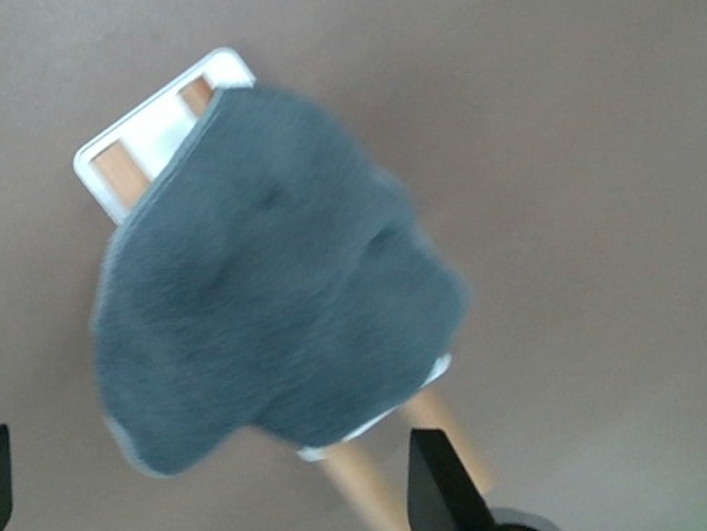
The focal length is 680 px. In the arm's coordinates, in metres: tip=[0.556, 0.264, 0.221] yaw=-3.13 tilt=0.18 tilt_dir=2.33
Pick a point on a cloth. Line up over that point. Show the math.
Cloth: at (267, 285)
Going straight down, the gripper lands at: (195, 289)
Offset right in the picture: about 0.029 m
Offset up in the picture: about 0.000 m
Picture right, in the arm's axes = (cos(yaw), sin(yaw)) = (cos(-3.13), sin(-3.13)) = (-1.000, -0.012)
Picture up, in the arm's axes = (-sin(yaw), cos(yaw)) = (0.012, -1.000)
Move = offset right * picture right + offset up * picture up = 0.029 * (-1.000, -0.012) + 0.000 * (0.012, -1.000) = (-0.029, 0.000) m
Goal = tip + move = (0.556, 0.264) + (-0.029, 0.000) = (0.527, 0.264) m
Length of the move = sqrt((-0.029)^2 + 0.000^2) = 0.029 m
Lined up before moving (within 0.02 m)? 0.029 >= 0.02, so no
